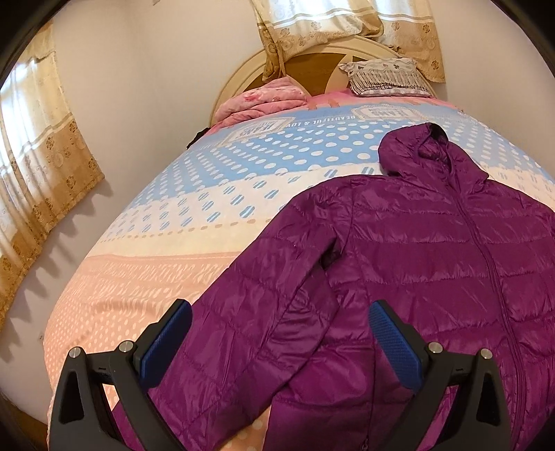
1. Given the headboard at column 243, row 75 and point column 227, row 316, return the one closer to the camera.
Pretty sure it's point column 227, row 316.
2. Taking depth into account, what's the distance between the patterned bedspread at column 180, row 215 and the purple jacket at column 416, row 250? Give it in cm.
Around 46.2 centimeters, point to point.
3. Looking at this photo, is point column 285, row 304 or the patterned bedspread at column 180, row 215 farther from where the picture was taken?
The patterned bedspread at column 180, row 215 is the farther one.
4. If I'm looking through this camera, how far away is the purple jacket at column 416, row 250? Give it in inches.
Estimated at 8.3 inches.
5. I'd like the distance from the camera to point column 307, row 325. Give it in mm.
About 179 millimeters.
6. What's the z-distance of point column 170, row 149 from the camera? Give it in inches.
Its depth is about 71.9 inches.
